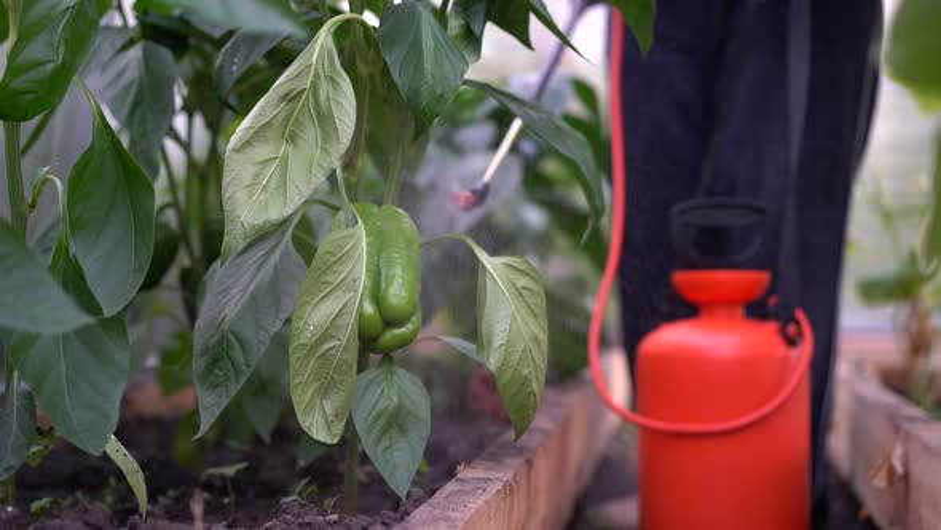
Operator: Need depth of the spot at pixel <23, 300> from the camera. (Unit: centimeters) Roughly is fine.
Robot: Its depth is about 83 cm.
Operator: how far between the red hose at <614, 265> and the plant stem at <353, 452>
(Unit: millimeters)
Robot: It comes to 393 mm.
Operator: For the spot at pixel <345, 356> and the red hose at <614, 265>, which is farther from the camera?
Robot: The red hose at <614, 265> is further away.
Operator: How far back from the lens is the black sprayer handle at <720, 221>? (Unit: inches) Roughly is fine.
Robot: That's 51 in.
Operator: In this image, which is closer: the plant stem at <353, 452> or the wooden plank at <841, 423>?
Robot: Going with the plant stem.
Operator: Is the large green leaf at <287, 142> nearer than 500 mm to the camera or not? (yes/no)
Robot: No
